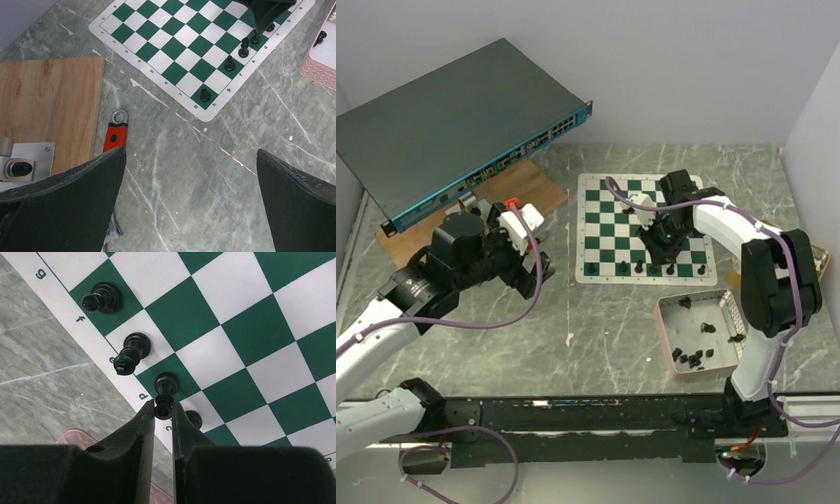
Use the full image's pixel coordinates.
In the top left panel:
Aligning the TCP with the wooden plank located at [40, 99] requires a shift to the left.
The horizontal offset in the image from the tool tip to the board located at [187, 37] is 2 centimeters left.
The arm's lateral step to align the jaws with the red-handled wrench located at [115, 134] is 14 centimeters left.
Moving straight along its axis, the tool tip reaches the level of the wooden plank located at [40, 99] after 22 centimeters.
